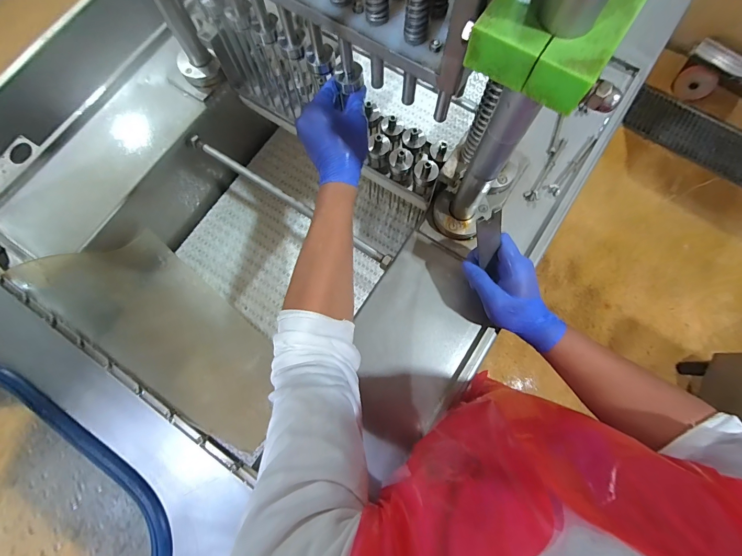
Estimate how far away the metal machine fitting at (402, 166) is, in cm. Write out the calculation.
Endpoints: (401, 146), (401, 183)
Real size ≈ 5.8 cm
Apparent size = 183 - 146 = 37 px
Focal length ≈ 340 px
Distance = focal length * real size / apparent size = 340 * 5.8 / 37 = 53.3 cm
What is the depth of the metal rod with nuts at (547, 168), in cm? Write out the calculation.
Endpoints: (564, 139), (528, 201)
Real size ≈ 11.5 cm
Apparent size = sqrt((564 - 528)^2 + (201 - 139)^2) = 72 px
Distance = focal length * real size / apparent size = 340 * 11.5 / 72 = 54.3 cm
